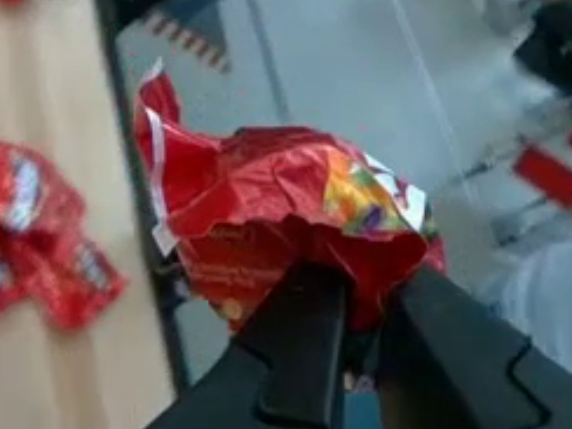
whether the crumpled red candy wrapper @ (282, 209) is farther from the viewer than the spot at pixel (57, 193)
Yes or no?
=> no
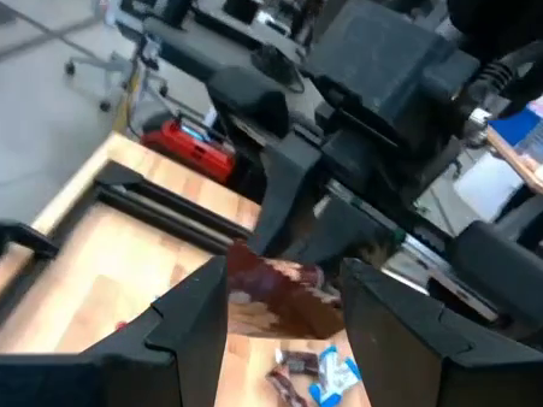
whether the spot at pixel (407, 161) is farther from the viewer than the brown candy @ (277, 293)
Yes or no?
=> yes
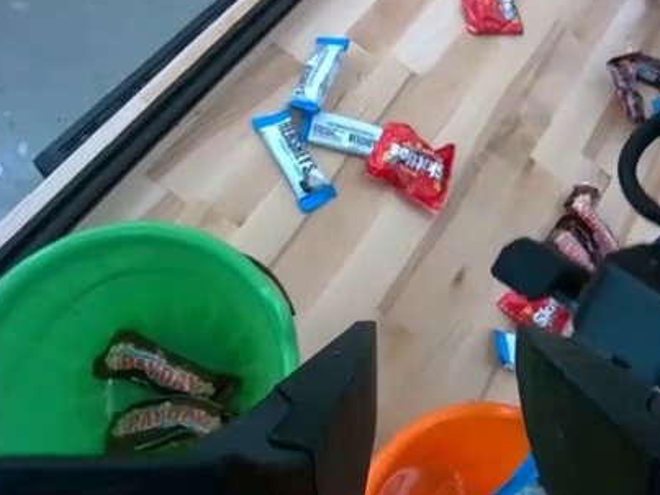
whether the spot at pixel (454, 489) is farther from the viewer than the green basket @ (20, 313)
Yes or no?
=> yes
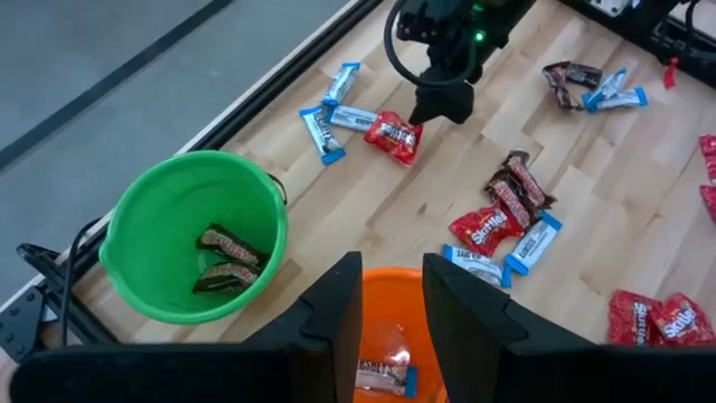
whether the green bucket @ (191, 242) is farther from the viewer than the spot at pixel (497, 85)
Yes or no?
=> no
